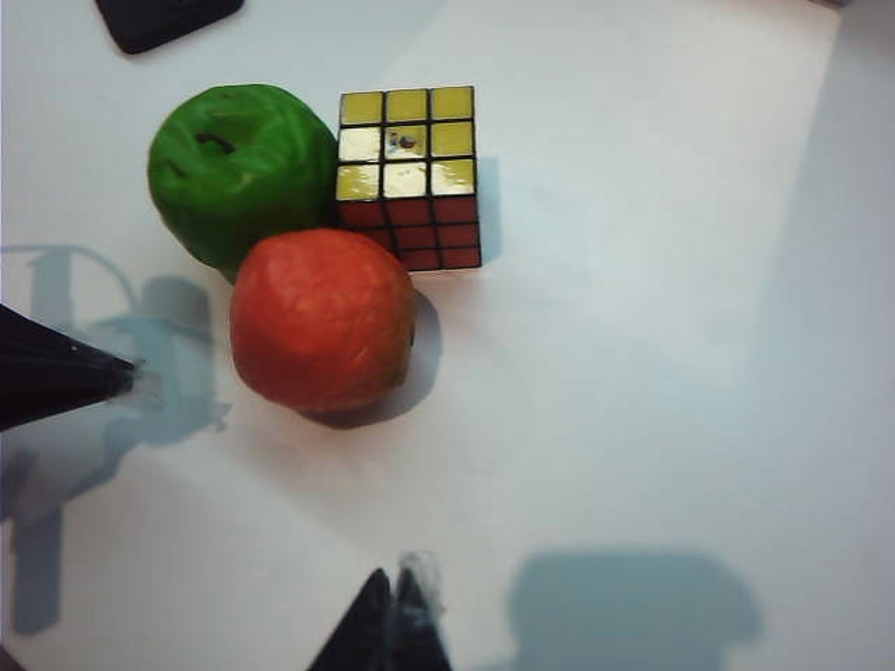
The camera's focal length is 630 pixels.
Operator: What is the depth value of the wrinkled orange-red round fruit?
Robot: The depth is 214 mm.
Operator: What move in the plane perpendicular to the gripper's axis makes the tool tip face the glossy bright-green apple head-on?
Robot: Adjust 78 mm left and 7 mm up.
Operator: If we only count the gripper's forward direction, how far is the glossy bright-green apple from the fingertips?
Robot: Roughly 177 mm.
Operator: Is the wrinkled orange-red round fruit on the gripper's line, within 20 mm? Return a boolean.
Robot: false
